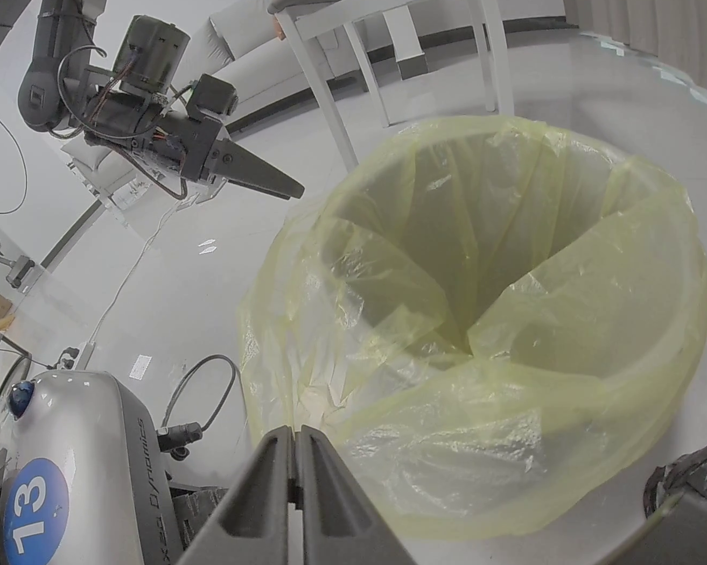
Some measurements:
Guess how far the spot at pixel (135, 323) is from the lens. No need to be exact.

The camera is 0.63 meters from the spot at pixel (135, 323).

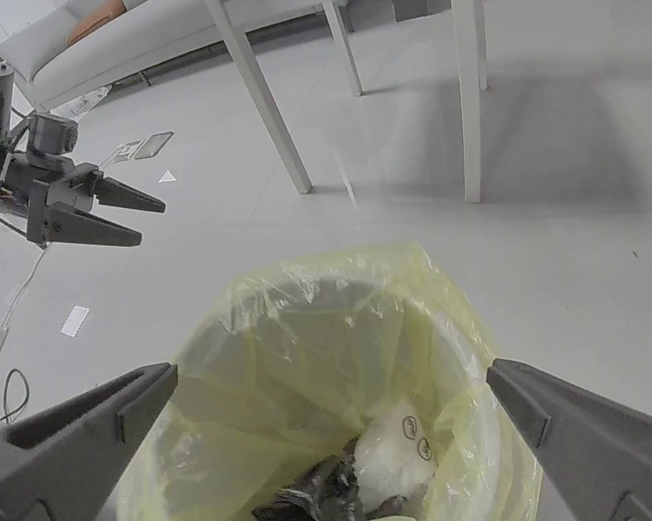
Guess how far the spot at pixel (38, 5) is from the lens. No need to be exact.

The camera is 1.77 meters from the spot at pixel (38, 5).

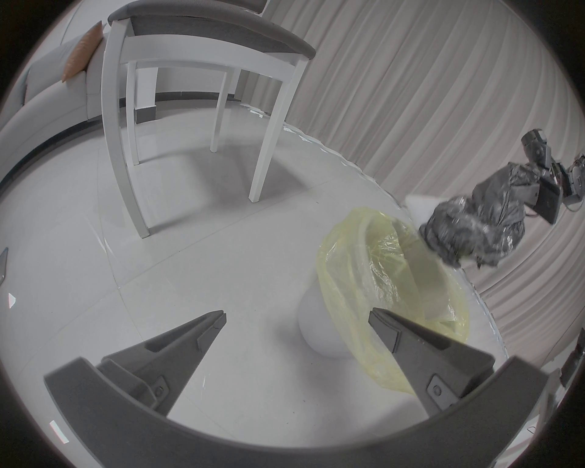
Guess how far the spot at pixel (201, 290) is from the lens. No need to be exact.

The camera is 0.29 meters from the spot at pixel (201, 290).

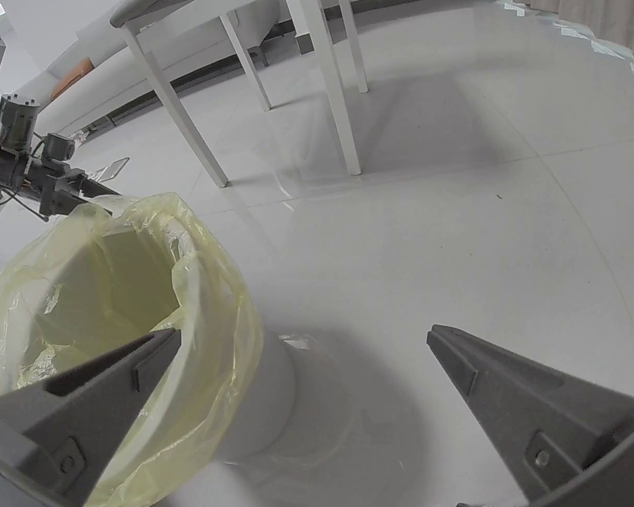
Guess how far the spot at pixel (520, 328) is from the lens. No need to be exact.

The camera is 0.29 meters from the spot at pixel (520, 328).

